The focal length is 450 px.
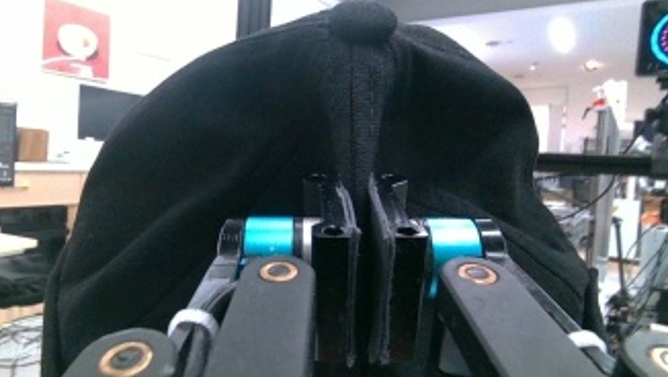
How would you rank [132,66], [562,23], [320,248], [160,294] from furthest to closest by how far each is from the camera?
[562,23], [132,66], [160,294], [320,248]

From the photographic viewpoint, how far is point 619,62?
4457 mm

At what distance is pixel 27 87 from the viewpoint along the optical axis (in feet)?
8.005

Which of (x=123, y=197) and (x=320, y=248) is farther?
(x=123, y=197)

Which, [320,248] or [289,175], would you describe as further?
[289,175]

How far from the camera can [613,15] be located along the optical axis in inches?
169.55

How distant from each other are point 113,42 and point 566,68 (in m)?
4.269

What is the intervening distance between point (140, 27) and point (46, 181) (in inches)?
54.16

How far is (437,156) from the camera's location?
0.141 metres

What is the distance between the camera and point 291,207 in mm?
127

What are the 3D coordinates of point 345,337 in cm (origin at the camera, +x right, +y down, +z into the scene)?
(0.2, 2.9, 8.7)

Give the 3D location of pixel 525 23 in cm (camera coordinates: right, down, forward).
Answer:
(193.2, -167.2, 458.2)

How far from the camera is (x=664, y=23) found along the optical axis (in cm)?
74.9

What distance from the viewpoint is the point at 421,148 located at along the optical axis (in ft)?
0.457

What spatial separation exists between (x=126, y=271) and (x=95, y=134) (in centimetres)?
307.8

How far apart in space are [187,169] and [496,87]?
93 mm

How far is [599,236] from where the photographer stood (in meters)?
2.030
